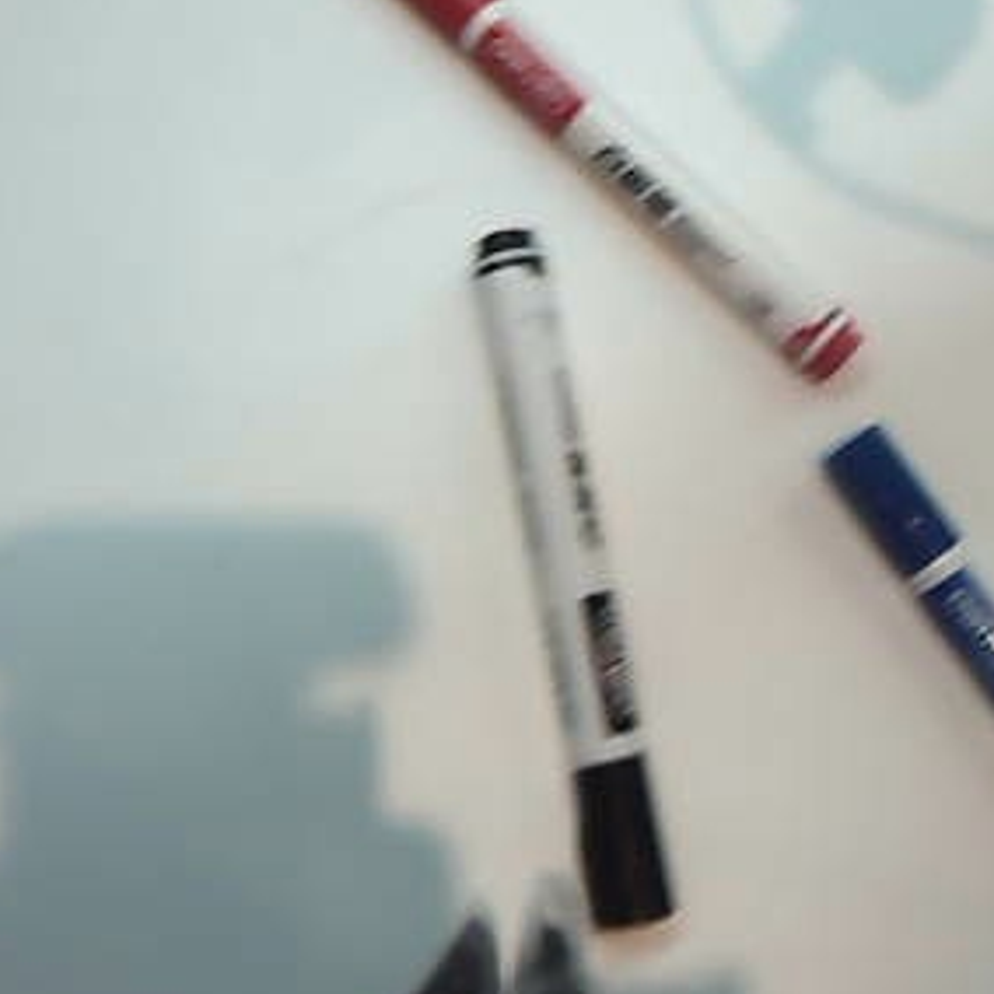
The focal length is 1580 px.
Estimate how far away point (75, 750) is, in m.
0.31
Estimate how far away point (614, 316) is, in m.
0.35
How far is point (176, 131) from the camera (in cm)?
35.3
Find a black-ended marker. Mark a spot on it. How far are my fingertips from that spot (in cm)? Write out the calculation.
Where the fingertips would meet: pixel (508, 987), depth ≈ 9.5 cm
Black-ended marker: pixel (621, 855), depth ≈ 31.0 cm
Forward = object depth - fingertip depth = 31.0 - 9.5 = 21.5 cm
Right of the fingertips ≈ 0.1 cm
Down from the fingertips ≈ 6.1 cm
Distance = sqrt(forward^2 + right^2 + down^2) = sqrt(21.5^2 + 0.1^2 + 6.1^2) = 22.3 cm
